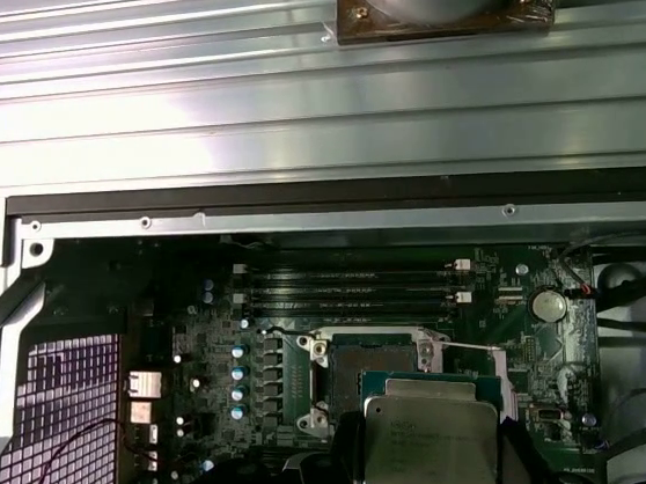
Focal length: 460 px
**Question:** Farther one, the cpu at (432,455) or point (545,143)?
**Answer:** Point (545,143)

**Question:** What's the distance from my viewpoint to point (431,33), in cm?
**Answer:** 34.2 cm

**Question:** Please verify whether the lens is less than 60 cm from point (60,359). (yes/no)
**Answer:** Yes

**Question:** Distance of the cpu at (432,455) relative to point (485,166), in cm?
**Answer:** 23.8 cm

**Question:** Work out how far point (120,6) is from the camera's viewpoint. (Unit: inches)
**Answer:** 15.8 in

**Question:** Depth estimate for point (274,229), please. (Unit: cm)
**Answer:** 17.4 cm

